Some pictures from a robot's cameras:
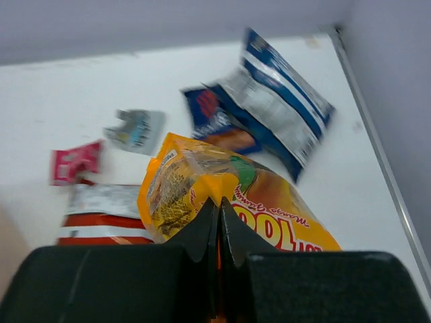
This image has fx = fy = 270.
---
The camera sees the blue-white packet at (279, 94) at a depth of 39.9 cm.
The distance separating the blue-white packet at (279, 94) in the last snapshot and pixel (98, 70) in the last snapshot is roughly 40.7 cm.
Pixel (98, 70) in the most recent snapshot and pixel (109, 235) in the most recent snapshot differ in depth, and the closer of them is pixel (109, 235) in the most recent snapshot.
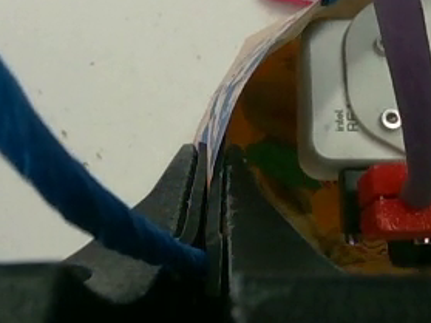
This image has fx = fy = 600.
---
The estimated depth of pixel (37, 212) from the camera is 51.9 cm.
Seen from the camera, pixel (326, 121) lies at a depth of 15.1 cm.
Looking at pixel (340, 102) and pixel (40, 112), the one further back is pixel (40, 112).
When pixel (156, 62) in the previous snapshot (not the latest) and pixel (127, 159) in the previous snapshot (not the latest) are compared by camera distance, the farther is pixel (156, 62) in the previous snapshot (not the latest).
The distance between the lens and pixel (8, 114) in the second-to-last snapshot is 53.1 cm.
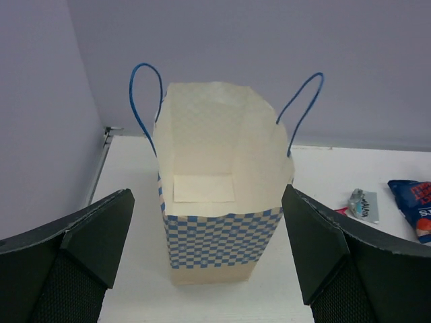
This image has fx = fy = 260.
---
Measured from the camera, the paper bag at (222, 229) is 34.5 cm away.
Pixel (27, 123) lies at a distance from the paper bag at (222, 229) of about 37.2 cm.
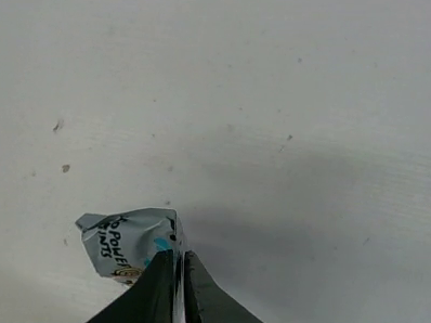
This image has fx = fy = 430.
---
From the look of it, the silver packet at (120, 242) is 15.0 cm from the camera.
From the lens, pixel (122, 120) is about 26.0 cm away.
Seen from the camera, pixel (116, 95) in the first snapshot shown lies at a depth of 54.3 cm.
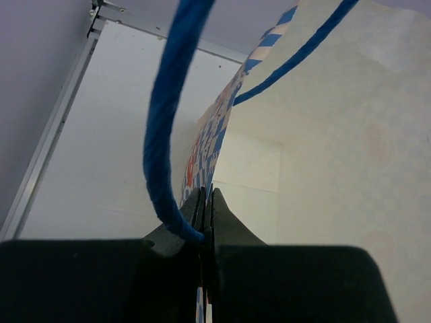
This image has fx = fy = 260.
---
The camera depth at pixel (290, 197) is 39.0 cm.
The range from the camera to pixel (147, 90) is 42.6 cm.
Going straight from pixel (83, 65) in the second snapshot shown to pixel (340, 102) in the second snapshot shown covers 44.0 cm.
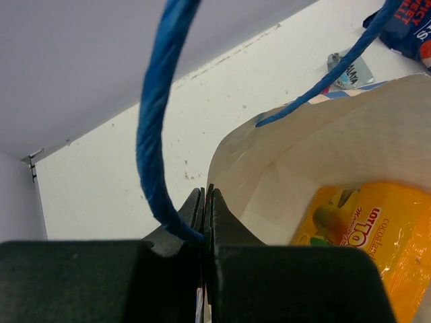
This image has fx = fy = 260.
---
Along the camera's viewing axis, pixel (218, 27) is 59.6 cm out.
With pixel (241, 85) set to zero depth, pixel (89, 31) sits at -8.5 cm.
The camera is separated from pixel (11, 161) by 59.4 cm.
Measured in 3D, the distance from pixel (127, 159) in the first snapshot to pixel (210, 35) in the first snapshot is 34.6 cm.
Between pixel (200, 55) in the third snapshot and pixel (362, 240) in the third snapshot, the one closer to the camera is pixel (362, 240) in the third snapshot.
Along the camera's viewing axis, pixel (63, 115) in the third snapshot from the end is 26.8 cm out.
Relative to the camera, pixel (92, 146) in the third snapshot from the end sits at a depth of 26.3 cm.
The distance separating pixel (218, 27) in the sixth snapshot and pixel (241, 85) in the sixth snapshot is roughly 15.3 cm.
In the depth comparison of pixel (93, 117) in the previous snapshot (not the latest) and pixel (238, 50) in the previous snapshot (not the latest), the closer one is pixel (93, 117) in the previous snapshot (not the latest).
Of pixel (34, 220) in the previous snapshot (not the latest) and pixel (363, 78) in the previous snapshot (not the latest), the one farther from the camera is pixel (34, 220) in the previous snapshot (not the latest).
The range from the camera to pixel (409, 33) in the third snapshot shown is 59.6 cm.
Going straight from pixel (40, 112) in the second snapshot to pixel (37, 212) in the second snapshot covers 9.4 cm.
